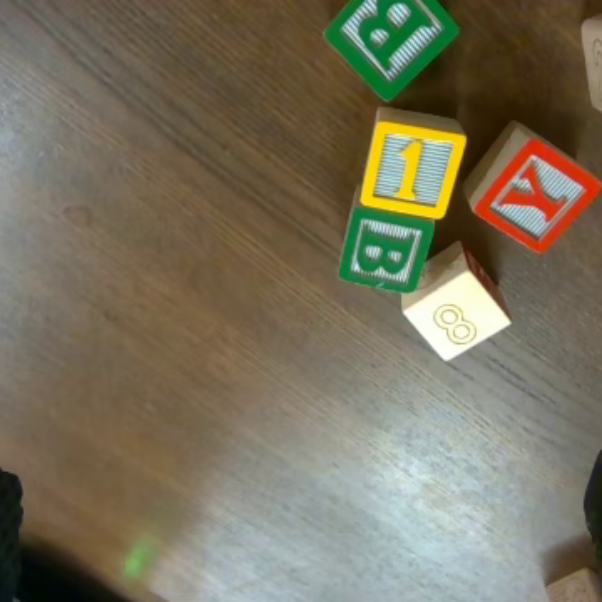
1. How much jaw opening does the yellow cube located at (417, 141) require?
approx. 3.0 centimeters
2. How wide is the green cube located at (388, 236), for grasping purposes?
approx. 3.0 centimeters
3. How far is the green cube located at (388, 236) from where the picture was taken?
approx. 19.7 centimeters
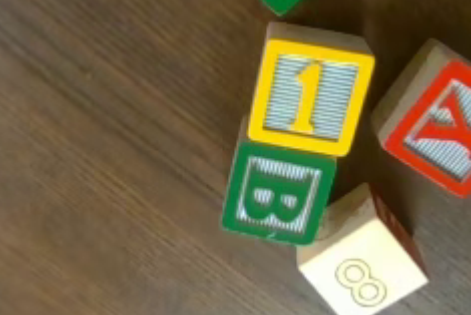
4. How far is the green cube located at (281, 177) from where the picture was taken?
approx. 19.6 centimeters
